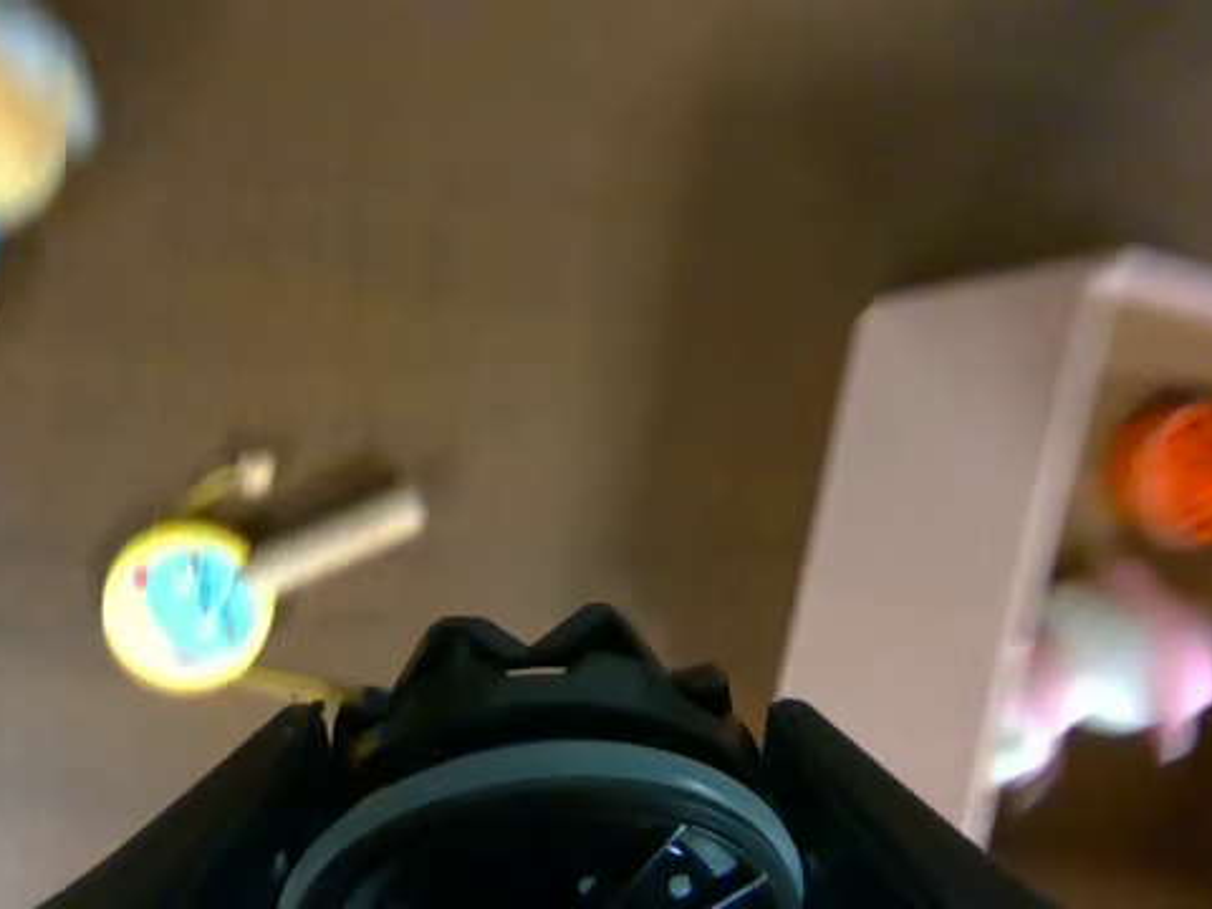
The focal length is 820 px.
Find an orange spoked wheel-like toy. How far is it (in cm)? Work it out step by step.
Pixel: (1193, 478)
Opposite edges: (1194, 400), (1194, 546)
Size in the image = 546 - 400 = 146 px
True size: about 5.4 cm
Distance = focal length * true size / size in the image = 820 * 5.4 / 146 = 30.3 cm
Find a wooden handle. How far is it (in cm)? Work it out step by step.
Pixel: (380, 521)
Opposite edges: (251, 582), (423, 502)
Size in the image = sqrt((423 - 251)^2 + (582 - 502)^2) = 190 px
True size: about 5.9 cm
Distance = focal length * true size / size in the image = 820 * 5.9 / 190 = 25.5 cm
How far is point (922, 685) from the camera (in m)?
0.23
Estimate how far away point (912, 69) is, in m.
0.30
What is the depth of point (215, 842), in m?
0.06
